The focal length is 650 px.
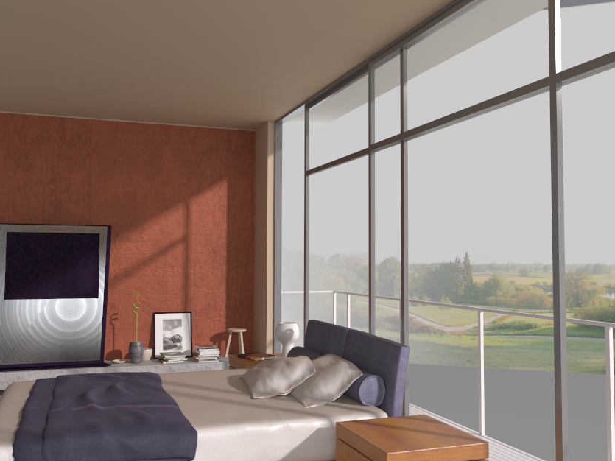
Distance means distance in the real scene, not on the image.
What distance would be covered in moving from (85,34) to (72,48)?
41cm

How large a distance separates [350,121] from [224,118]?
1797cm

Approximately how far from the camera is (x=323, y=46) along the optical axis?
518cm

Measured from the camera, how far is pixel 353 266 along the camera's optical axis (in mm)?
25058

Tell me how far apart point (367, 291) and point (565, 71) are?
21788 millimetres

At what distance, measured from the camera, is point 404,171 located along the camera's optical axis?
4956 mm

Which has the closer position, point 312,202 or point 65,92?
point 65,92

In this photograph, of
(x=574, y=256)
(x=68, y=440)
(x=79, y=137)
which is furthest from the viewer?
(x=574, y=256)

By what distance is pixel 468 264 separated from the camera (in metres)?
23.6

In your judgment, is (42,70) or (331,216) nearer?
(42,70)

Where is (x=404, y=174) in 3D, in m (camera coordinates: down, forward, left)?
(-0.43, 4.95, -0.74)

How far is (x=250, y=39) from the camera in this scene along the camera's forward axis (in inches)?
197

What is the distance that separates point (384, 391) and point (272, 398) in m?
0.74

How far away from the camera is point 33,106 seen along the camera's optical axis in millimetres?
7247

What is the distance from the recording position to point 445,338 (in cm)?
2375

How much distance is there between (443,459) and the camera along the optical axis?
3.15 m

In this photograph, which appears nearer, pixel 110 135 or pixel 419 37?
pixel 419 37

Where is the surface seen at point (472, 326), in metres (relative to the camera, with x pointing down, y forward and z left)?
(3.45, 23.46, -5.92)

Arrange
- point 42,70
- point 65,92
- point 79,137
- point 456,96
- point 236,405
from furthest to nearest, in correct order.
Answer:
point 456,96 > point 79,137 > point 65,92 > point 42,70 > point 236,405

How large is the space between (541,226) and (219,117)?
17685 mm

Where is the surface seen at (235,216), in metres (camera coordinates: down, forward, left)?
(-0.18, 8.38, 0.93)

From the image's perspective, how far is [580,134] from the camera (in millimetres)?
22518

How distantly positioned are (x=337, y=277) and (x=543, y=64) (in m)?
10.7
